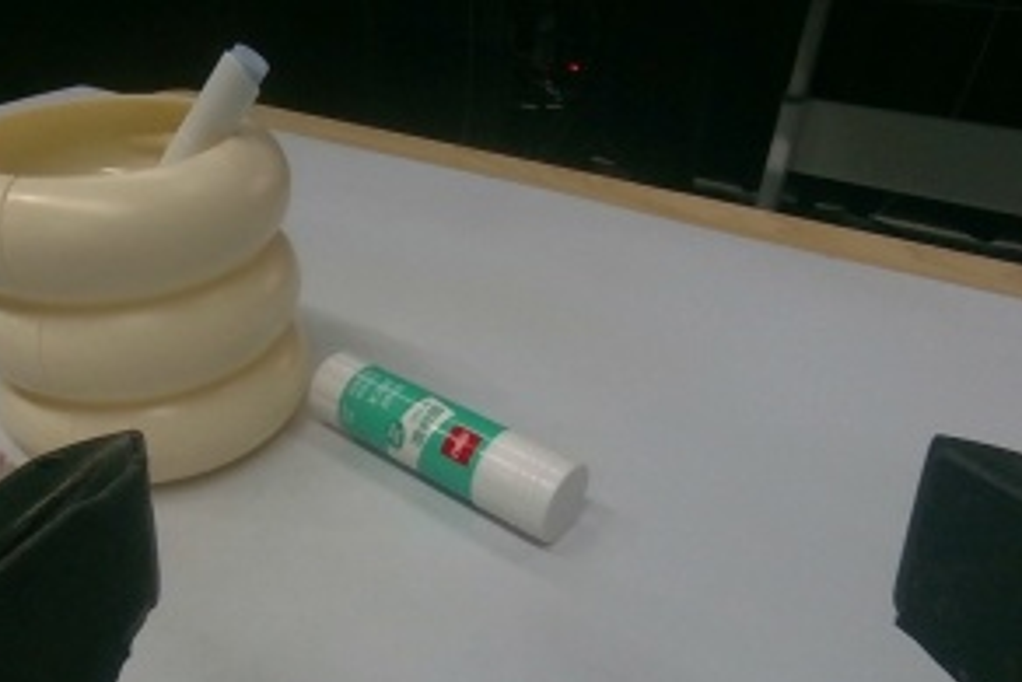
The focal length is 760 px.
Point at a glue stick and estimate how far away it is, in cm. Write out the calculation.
Position in the image: (439, 438)
Edge pixels: (313, 378), (579, 511)
Size in pixels = sqrt((579 - 313)**2 + (511 - 378)**2) = 297 px
True size ~ 9.9 cm
Depth = focal length * true size / size in pixels = 760 * 9.9 / 297 = 25.3 cm
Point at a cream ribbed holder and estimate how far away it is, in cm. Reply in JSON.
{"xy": [120, 257], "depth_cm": 19.0}
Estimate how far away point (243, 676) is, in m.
0.189
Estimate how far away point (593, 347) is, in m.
0.313
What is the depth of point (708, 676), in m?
0.189
